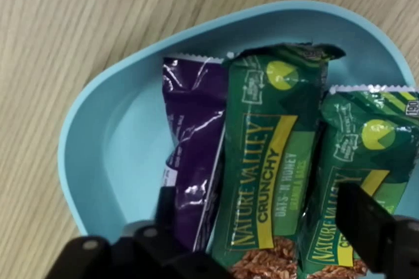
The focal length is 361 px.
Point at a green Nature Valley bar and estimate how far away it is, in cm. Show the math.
Position in the image: (261, 176)
Edge pixels: (268, 248), (285, 43)
Size in pixels = √((285 - 268)² + (248 - 43)²) = 206 px
Real size ≈ 9.9 cm
Depth = focal length · real size / size in pixels = 361 · 9.9 / 206 = 17.3 cm
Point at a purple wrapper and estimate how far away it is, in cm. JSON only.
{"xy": [194, 137], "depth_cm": 17.5}
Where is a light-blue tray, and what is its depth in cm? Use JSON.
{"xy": [119, 137], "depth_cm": 21.4}
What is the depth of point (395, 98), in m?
0.158
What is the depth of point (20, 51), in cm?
20.2
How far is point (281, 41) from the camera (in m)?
0.191
